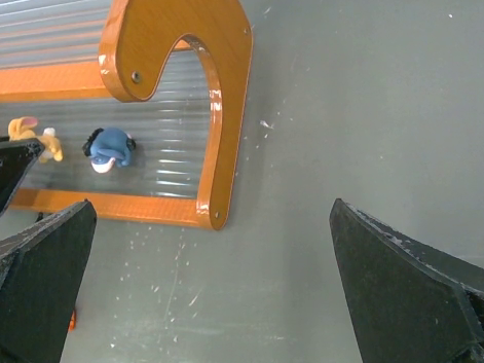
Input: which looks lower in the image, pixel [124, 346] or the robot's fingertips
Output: Pixel [124, 346] is lower in the image.
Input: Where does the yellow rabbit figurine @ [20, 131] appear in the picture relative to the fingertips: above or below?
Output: The yellow rabbit figurine @ [20, 131] appears above the fingertips in the picture.
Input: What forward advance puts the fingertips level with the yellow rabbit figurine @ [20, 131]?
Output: Only counting the approach direction, the yellow rabbit figurine @ [20, 131] is forward of the fingertip plane by 168 millimetres.
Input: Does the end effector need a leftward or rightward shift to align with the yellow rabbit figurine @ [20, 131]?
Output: The yellow rabbit figurine @ [20, 131] lies to the gripper's left.
